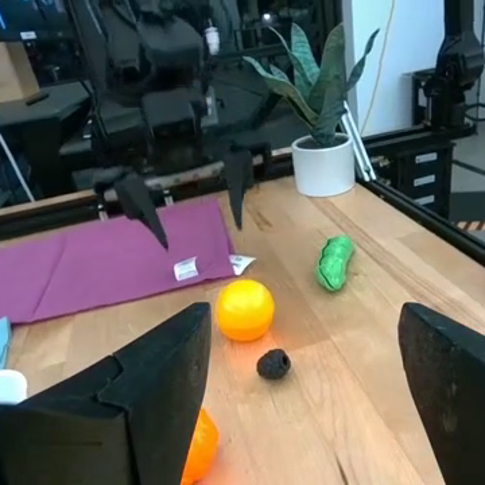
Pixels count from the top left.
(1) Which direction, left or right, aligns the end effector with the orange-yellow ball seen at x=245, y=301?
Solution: left
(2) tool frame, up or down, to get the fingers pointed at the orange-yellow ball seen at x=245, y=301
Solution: down
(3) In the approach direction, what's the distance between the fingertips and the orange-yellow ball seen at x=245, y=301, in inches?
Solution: around 9.6 in
